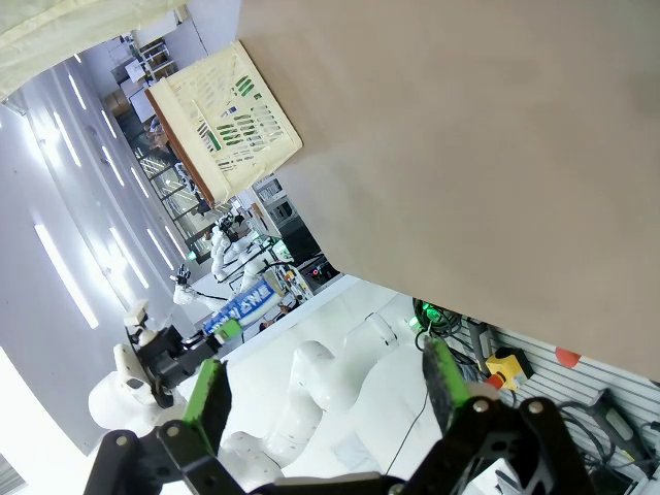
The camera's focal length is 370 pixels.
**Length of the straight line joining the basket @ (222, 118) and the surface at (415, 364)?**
2.01 metres

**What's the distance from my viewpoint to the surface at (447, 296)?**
0.53 metres

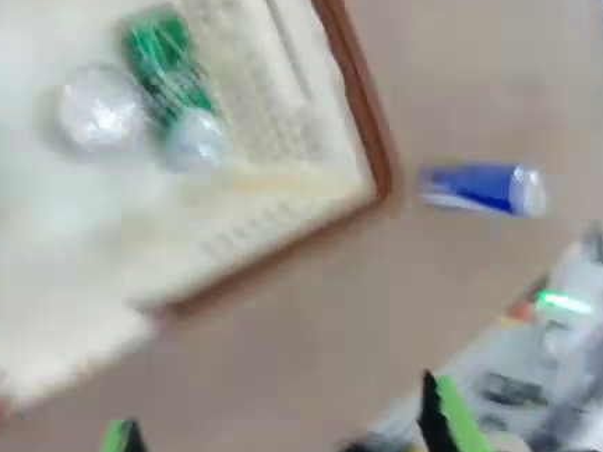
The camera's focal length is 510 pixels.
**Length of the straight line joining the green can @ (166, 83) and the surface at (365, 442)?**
0.62 metres

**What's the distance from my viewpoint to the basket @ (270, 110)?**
0.34 metres

